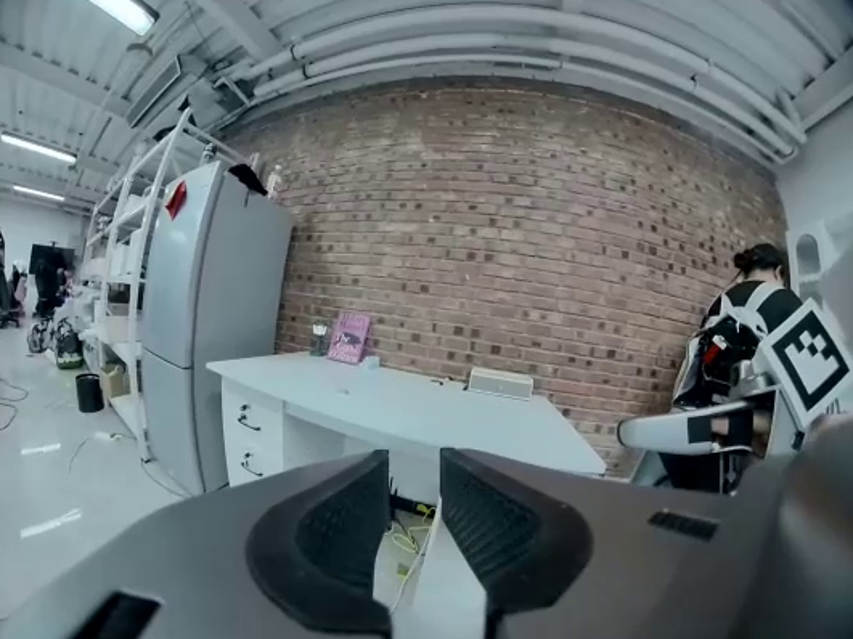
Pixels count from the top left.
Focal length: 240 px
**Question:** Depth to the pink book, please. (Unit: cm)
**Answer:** ~114.2 cm.

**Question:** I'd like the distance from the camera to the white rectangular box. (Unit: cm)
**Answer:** ~92.5 cm.

